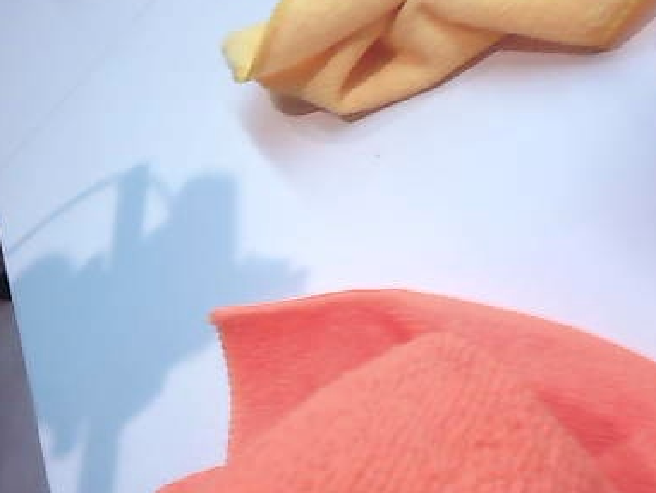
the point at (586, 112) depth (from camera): 23.6 centimetres.
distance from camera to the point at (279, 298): 27.4 centimetres.
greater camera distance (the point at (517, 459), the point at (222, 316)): The point at (222, 316).
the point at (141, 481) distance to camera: 26.9 centimetres.
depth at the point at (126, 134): 40.3 centimetres.
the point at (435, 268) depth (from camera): 23.9 centimetres.
